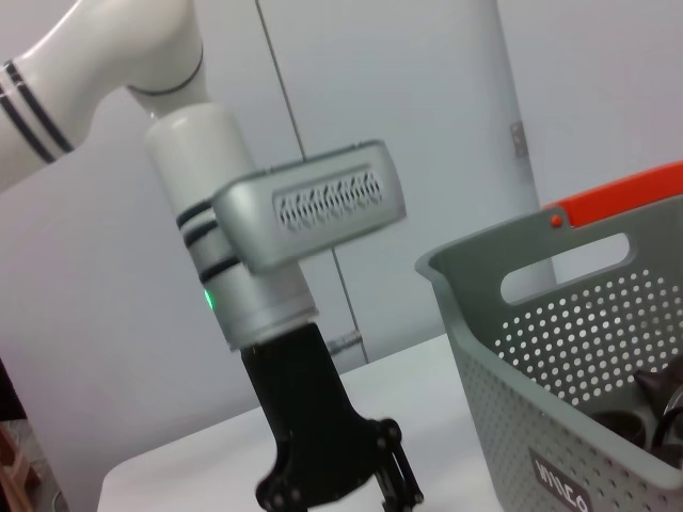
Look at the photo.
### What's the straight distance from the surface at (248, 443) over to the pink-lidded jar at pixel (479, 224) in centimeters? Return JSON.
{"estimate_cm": null}

